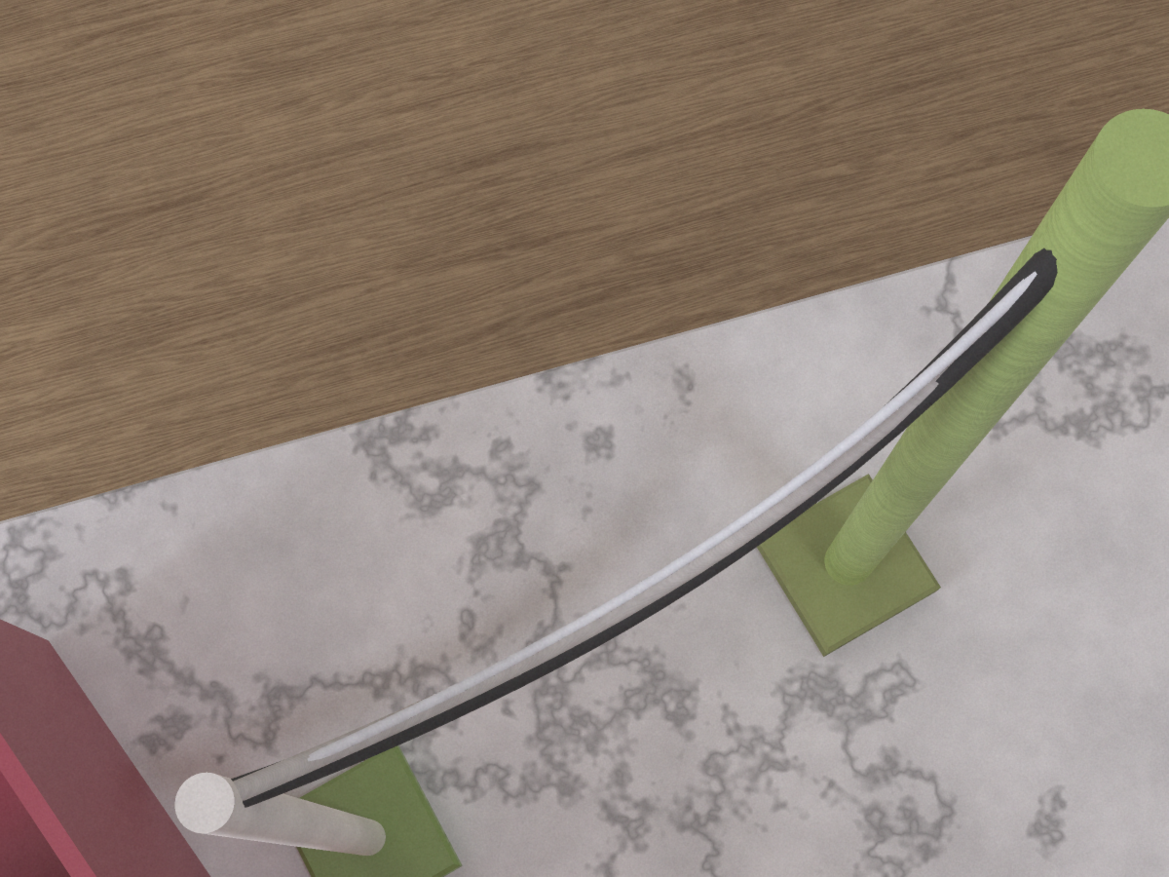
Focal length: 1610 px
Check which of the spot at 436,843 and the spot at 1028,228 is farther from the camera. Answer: The spot at 1028,228.
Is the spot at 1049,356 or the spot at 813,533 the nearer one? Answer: The spot at 1049,356.
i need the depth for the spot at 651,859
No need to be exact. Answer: 0.72 m.
